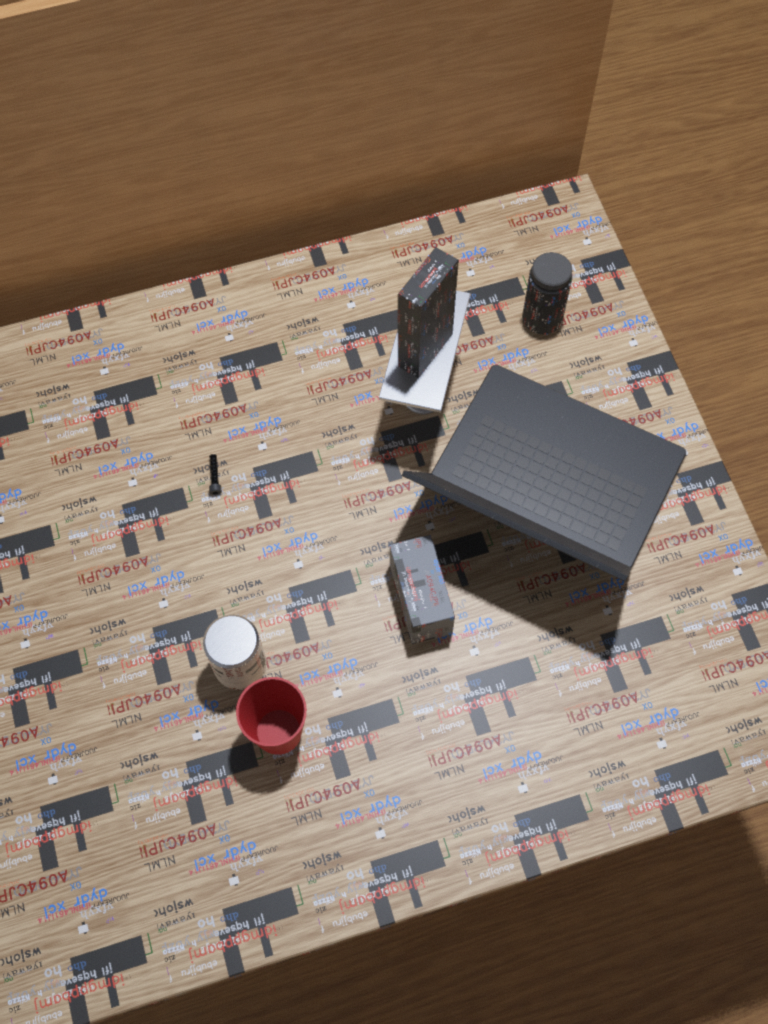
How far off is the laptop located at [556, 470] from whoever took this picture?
1.83 m
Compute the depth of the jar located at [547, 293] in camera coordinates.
1.83 m
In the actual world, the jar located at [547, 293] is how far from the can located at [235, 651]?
0.70 m
